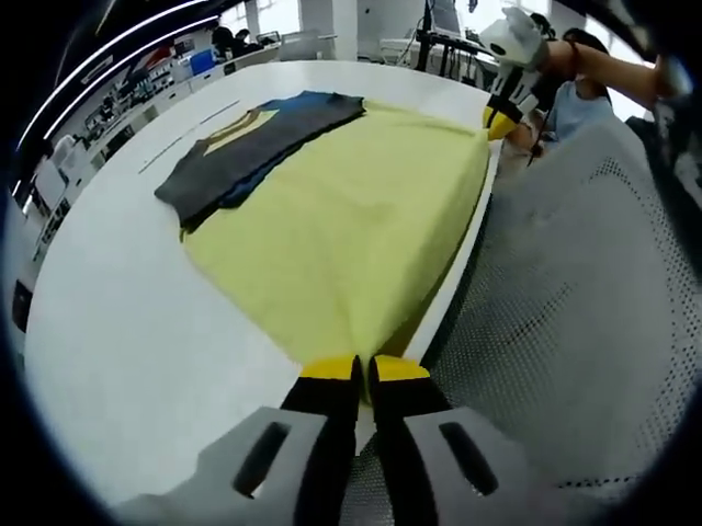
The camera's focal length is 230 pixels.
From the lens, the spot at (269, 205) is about 20.2 cm away.
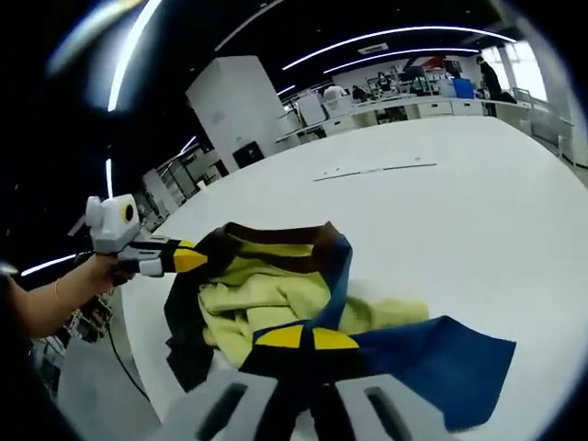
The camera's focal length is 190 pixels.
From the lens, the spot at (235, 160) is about 252.2 cm away.
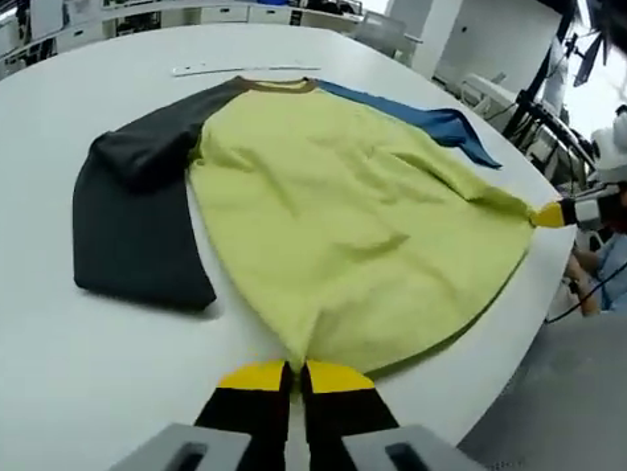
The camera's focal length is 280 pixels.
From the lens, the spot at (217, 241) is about 18.5 cm away.
